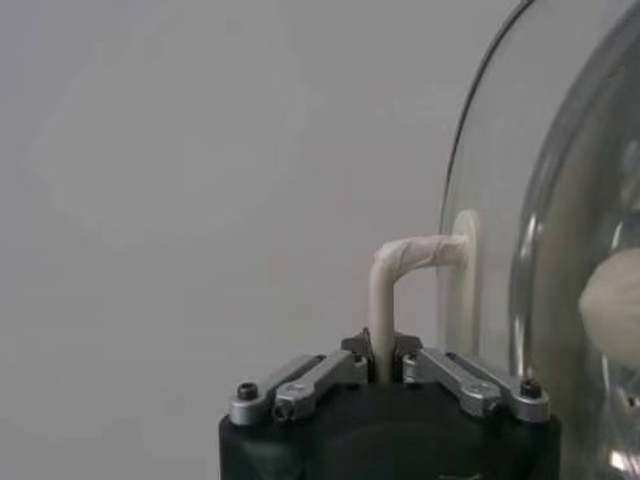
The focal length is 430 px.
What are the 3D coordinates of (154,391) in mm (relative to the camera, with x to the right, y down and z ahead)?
(-202, 186, 540)

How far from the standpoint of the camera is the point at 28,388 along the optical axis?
0.543 metres

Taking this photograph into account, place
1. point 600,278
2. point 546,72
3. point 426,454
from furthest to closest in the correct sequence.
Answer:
point 546,72 > point 600,278 > point 426,454

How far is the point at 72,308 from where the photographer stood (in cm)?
53.9

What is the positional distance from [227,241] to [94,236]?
15.9 centimetres

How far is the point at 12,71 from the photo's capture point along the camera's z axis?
1.742ft

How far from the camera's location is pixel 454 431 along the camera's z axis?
0.136m

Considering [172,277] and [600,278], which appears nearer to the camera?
[600,278]

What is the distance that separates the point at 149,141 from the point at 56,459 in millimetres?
403

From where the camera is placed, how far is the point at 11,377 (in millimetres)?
543

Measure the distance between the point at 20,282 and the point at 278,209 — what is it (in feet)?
1.052

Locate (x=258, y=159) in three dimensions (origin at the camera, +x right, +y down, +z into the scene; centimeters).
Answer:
(-7.3, -9.7, 52.9)

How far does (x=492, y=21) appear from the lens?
511 millimetres

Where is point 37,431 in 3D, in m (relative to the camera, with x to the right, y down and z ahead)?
(-0.342, 0.232, 0.544)

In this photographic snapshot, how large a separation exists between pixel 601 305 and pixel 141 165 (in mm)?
496

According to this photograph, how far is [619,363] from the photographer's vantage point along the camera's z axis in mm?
278

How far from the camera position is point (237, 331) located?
536mm

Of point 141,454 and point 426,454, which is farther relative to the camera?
point 141,454

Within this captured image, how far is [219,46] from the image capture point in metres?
0.526

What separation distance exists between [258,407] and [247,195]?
402 mm

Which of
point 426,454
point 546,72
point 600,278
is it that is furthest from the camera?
point 546,72

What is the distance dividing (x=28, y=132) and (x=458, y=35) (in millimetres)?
530

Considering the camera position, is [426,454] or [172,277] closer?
[426,454]
